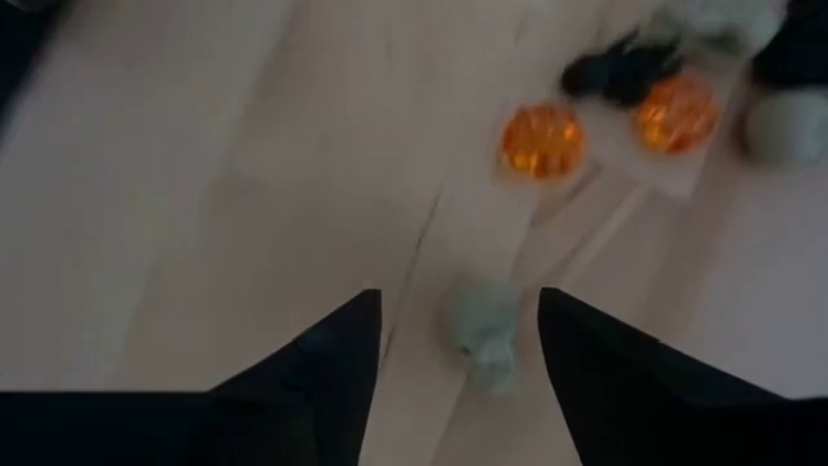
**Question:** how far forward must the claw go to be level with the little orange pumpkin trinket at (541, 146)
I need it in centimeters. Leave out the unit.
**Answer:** 2.8

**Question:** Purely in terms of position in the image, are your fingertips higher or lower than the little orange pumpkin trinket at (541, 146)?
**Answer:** lower

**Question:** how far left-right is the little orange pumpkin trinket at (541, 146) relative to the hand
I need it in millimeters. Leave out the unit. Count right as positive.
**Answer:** 26

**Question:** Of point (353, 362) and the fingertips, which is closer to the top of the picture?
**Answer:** the fingertips

